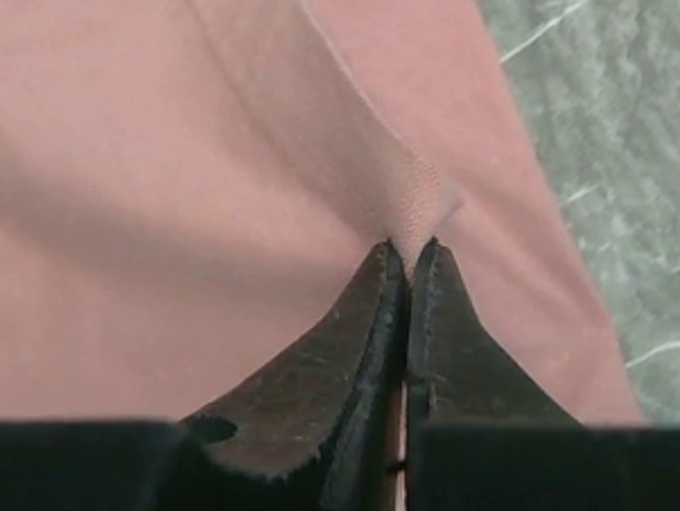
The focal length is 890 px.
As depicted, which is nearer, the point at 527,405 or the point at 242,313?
the point at 527,405

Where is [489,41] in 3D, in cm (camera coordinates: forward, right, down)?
(33.9, 5.8, -8.4)

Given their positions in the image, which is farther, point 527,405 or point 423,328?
point 423,328

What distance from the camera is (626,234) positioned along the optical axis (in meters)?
0.37

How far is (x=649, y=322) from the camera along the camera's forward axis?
0.37 metres

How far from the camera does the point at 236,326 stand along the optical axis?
1.042 feet

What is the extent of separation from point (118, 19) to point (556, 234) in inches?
7.14

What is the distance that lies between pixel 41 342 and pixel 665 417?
0.25 m

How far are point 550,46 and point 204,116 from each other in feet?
0.48

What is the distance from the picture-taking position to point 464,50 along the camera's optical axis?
337 mm

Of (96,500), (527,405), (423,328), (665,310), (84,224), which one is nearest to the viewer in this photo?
(96,500)

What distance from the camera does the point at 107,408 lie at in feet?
1.02

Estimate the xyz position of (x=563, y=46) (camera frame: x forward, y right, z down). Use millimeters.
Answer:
(355, 93, -86)

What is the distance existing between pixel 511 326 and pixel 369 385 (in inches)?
10.40

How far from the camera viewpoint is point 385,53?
328mm

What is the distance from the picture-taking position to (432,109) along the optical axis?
13.14 inches

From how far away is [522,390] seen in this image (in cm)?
8.7

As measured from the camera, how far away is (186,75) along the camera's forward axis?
0.30 m

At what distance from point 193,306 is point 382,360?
0.22m

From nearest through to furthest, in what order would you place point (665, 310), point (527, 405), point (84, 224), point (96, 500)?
point (96, 500), point (527, 405), point (84, 224), point (665, 310)

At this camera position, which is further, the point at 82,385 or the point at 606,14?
the point at 606,14

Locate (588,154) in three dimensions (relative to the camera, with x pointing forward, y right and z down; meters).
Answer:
(0.360, 0.104, -0.042)

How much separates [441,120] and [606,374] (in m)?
0.12
